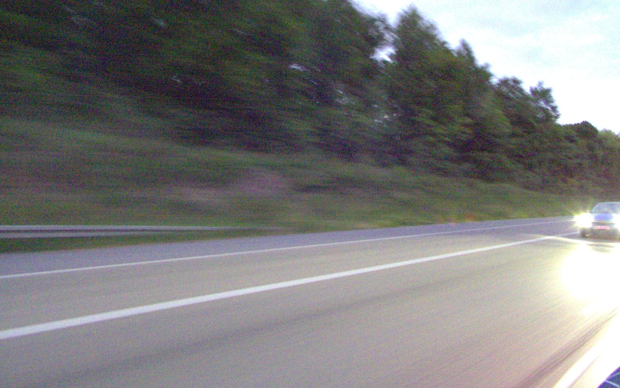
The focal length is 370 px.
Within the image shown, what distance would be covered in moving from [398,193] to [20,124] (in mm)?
19445

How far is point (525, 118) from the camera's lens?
5300cm

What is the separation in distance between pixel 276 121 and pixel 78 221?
1415 cm

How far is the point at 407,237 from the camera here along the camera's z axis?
13.9m

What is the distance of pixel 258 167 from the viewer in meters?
19.3

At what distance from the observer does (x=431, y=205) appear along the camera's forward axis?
24657 mm

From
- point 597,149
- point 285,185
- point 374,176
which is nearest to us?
point 285,185

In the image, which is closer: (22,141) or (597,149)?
(22,141)

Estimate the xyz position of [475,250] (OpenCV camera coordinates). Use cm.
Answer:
(477, 155, 1051)

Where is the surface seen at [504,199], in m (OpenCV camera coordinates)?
(17.25, 0.49, 32.31)

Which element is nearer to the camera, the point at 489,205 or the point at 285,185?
the point at 285,185

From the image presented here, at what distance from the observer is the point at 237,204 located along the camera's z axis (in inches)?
624

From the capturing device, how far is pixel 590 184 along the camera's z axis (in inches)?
2395

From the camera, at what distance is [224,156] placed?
18.3 m

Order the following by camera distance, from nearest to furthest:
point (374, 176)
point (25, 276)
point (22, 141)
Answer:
point (25, 276)
point (22, 141)
point (374, 176)

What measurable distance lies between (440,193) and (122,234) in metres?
21.6

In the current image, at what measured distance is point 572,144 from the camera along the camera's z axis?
54.5m

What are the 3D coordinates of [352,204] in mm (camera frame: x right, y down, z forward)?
(2320, 536, 19861)

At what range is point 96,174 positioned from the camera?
1341cm

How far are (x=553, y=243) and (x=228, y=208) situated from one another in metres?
12.0

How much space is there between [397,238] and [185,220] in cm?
785

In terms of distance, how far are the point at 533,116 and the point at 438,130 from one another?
2756cm
